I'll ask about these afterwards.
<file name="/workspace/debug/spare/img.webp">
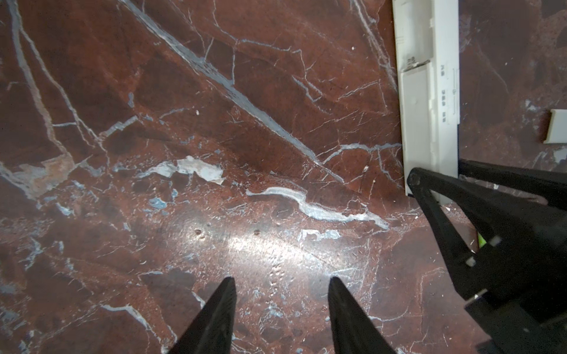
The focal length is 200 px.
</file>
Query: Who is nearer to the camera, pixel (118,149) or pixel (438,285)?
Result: pixel (118,149)
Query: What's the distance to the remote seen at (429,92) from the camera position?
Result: about 13.1 cm
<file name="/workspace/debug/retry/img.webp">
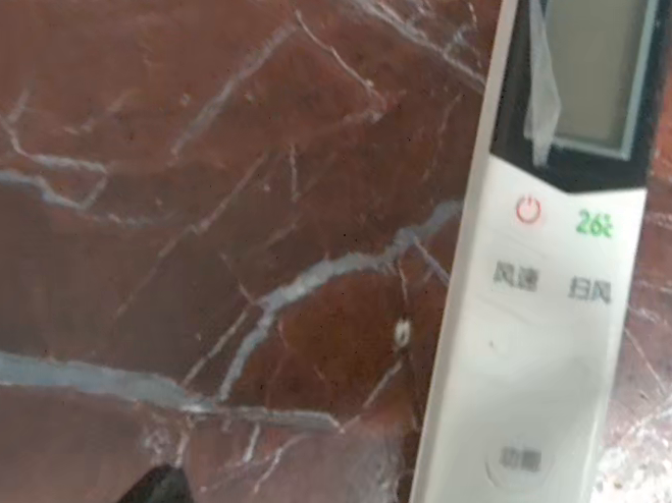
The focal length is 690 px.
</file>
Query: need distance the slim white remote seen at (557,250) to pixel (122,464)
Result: about 9.3 cm
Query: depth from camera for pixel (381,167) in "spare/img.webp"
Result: about 16.4 cm
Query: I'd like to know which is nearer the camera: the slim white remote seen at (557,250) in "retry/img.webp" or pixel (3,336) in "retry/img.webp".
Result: the slim white remote seen at (557,250) in "retry/img.webp"
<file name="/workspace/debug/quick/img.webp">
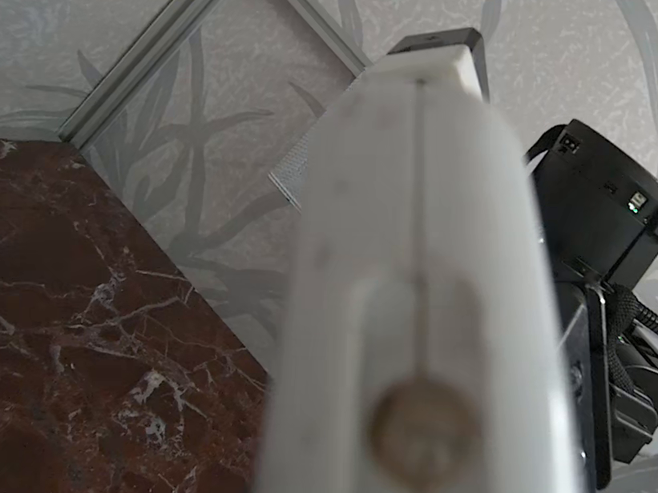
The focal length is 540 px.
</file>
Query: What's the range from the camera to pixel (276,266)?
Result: about 82.4 cm
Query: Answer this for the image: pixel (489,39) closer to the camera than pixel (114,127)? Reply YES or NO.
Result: YES
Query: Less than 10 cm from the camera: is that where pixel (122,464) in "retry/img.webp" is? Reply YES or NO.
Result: NO
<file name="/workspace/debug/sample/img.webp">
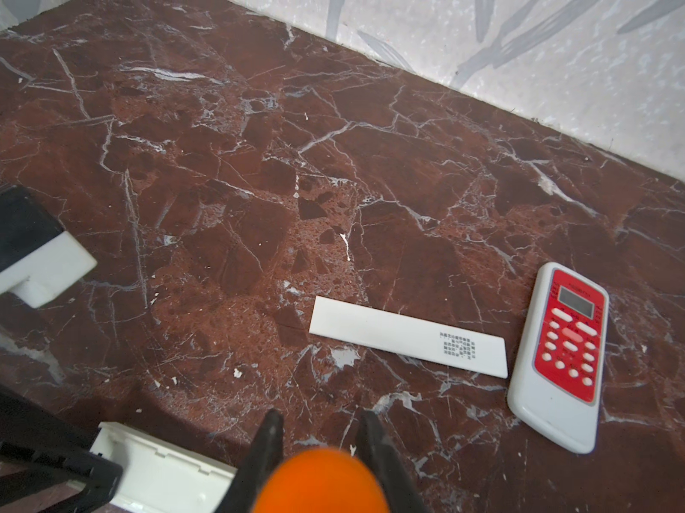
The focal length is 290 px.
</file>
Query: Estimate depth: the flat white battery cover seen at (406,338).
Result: about 22.8 cm
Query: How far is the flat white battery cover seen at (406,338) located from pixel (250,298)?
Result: about 12.5 cm
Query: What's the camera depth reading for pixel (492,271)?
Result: about 27.6 cm
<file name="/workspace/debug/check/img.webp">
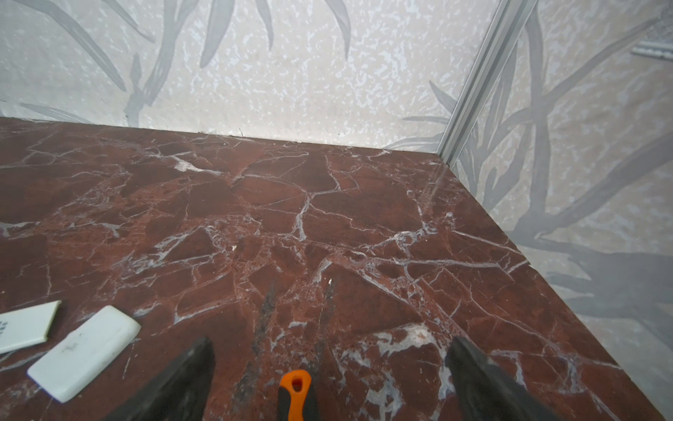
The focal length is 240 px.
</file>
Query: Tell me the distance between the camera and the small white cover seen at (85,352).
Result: about 15.6 cm
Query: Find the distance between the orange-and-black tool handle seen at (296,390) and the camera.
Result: about 14.7 cm
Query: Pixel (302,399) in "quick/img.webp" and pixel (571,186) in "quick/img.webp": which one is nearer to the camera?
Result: pixel (302,399) in "quick/img.webp"
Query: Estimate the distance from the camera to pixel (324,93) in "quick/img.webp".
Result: about 77.3 cm
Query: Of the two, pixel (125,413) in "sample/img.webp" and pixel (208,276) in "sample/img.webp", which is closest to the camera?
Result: pixel (125,413) in "sample/img.webp"
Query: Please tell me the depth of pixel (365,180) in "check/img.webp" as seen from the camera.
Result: about 36.5 cm
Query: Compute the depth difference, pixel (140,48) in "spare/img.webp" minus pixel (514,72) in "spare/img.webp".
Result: about -4.7 cm
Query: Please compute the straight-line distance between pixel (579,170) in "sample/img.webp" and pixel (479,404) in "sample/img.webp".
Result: about 29.7 cm
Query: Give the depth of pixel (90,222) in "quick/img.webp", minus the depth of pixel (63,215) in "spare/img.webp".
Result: 59.9 cm
